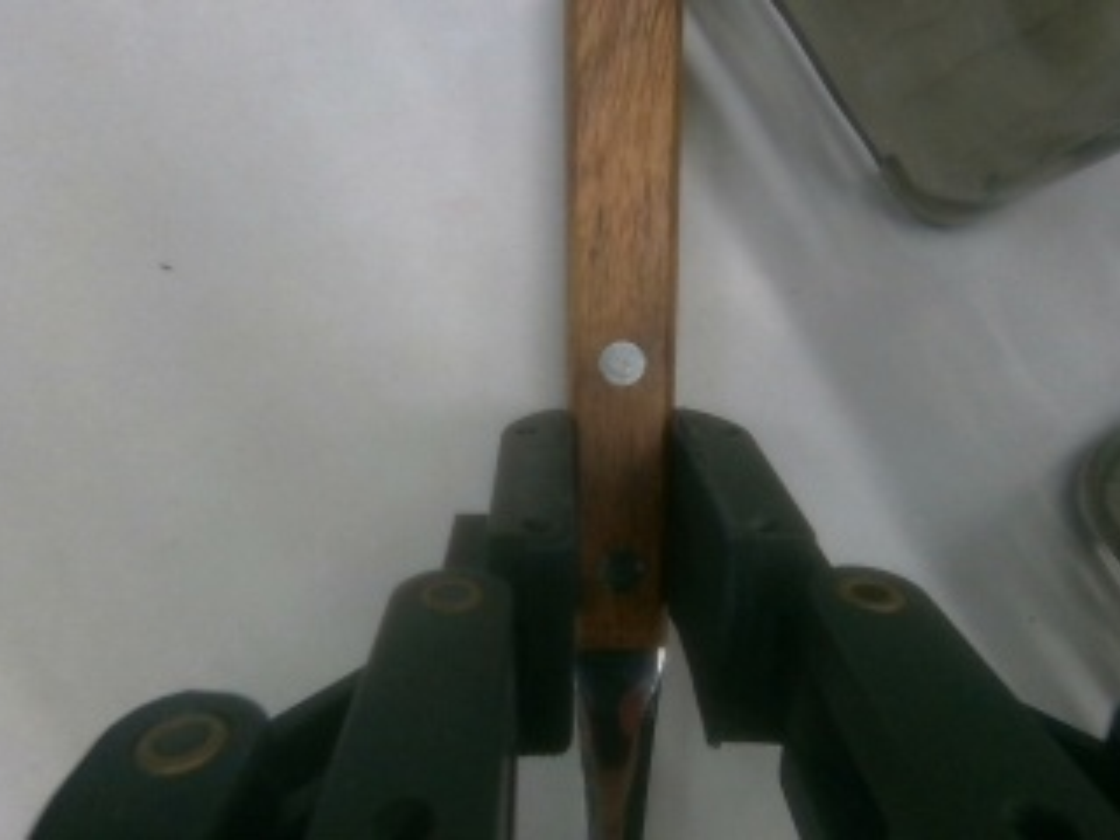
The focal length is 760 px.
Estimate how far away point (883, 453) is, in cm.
11.4
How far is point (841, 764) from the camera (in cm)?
6.1
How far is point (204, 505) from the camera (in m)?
0.12
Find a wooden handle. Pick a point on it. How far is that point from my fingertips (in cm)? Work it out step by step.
Where the fingertips would meet: at (612, 464), depth ~ 11.2 cm
Wooden handle: at (621, 36), depth ~ 8.3 cm
Forward = object depth - fingertip depth = 8.3 - 11.2 = -2.9 cm
Right of the fingertips ~ -0.1 cm
Down from the fingertips ~ -4.8 cm
Straight-line distance = sqrt(forward**2 + right**2 + down**2) = sqrt((-2.9)**2 + (-0.1)**2 + (-4.8)**2) = 5.6 cm
